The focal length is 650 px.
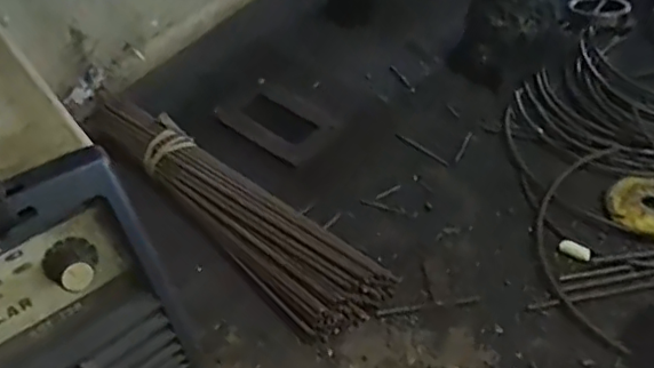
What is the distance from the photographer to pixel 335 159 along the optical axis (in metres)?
0.649

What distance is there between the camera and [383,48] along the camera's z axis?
0.769 metres

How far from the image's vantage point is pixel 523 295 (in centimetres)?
53.7

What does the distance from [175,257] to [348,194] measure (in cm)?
17.1

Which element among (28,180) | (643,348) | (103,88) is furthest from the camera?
(103,88)

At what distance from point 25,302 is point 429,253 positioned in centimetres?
33.5

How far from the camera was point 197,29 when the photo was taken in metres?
0.884

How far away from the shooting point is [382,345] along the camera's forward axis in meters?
0.516

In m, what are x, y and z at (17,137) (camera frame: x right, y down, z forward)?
(-0.171, -0.026, 0.359)

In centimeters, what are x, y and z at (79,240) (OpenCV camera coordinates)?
(-14.1, 3.2, 36.9)

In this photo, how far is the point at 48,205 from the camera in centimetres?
33.6

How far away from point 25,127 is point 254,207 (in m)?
0.268

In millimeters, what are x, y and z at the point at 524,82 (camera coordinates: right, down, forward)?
(215, -111, 709)

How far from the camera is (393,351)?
513 mm

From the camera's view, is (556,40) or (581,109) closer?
(581,109)

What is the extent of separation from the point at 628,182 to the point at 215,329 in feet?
1.296

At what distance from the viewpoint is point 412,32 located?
77.4 cm

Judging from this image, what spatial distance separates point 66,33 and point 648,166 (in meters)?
0.627

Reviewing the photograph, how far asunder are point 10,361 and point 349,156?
370 millimetres

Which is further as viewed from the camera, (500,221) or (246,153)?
(246,153)

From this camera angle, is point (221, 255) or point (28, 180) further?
point (221, 255)

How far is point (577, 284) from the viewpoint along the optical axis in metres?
0.539

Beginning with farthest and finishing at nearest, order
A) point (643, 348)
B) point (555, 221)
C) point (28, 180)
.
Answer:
point (555, 221), point (643, 348), point (28, 180)
